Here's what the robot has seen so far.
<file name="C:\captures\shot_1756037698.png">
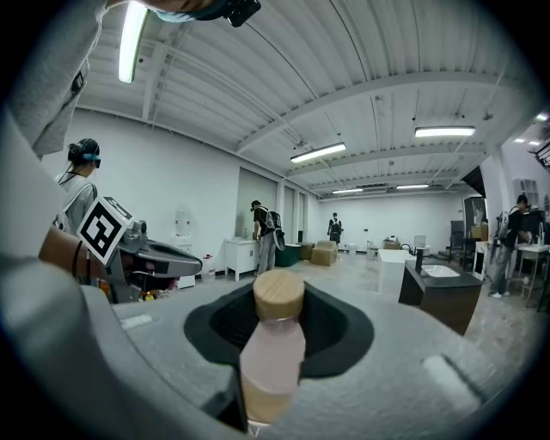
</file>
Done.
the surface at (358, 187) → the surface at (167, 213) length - 5.91 m
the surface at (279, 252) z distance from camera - 3.50 m
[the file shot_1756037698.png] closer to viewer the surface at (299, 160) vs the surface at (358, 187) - the surface at (299, 160)
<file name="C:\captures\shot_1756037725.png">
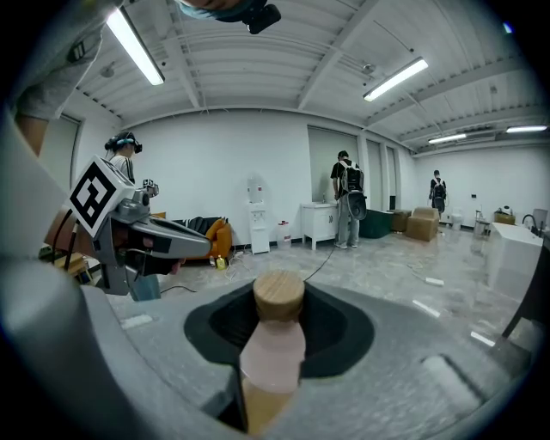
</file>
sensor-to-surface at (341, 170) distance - 2.01 m
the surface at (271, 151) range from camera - 2.32 m
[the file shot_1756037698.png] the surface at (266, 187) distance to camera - 3.94 m
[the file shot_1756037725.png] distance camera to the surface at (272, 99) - 2.01 m
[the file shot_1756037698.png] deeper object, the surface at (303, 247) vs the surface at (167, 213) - the surface at (303, 247)
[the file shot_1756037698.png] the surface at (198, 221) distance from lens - 2.25 m
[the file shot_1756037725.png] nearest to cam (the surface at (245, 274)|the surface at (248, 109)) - the surface at (245, 274)
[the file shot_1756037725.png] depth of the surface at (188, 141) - 1.94 m
